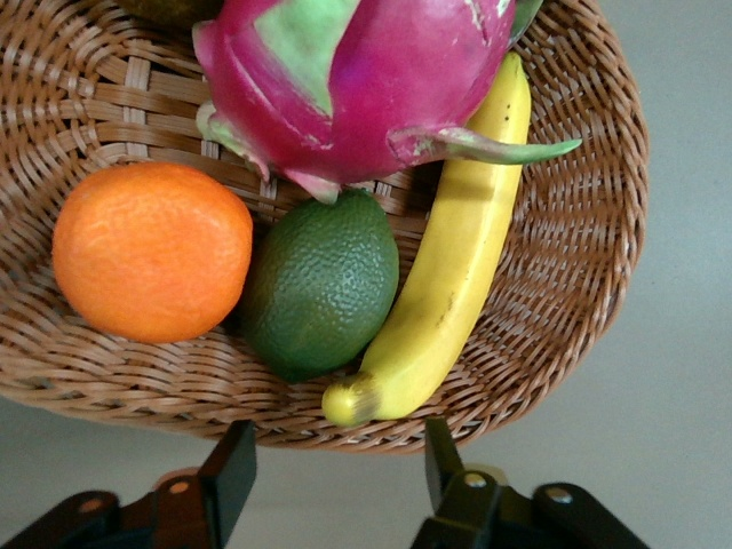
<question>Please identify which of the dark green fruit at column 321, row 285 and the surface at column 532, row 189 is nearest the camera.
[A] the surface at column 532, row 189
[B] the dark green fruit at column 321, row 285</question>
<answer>[B]</answer>
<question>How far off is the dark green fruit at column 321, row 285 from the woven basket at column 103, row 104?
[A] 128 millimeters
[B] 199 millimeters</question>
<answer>[A]</answer>
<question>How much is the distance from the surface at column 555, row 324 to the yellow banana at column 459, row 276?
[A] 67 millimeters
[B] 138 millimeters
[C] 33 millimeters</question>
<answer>[A]</answer>
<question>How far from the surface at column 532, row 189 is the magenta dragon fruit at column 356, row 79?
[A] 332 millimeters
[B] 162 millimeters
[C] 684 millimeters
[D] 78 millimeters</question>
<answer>[B]</answer>
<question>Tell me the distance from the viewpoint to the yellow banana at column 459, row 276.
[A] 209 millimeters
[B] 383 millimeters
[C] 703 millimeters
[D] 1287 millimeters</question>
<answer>[A]</answer>
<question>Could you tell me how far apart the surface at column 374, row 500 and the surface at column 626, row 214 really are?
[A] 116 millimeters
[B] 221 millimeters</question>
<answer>[B]</answer>
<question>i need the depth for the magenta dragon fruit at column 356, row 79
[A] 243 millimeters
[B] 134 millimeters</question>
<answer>[B]</answer>
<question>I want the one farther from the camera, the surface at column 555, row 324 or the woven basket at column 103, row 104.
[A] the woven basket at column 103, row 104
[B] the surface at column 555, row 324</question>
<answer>[B]</answer>
